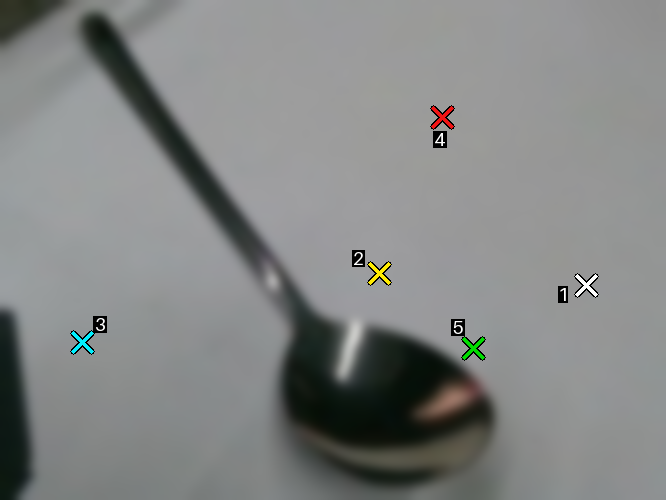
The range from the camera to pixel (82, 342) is 148 millimeters.
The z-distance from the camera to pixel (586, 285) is 180 millimeters.
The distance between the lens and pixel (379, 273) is 173 millimeters.
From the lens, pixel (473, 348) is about 162 millimeters away.
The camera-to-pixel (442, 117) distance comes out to 219 millimeters.
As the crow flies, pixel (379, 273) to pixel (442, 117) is 70 millimeters.
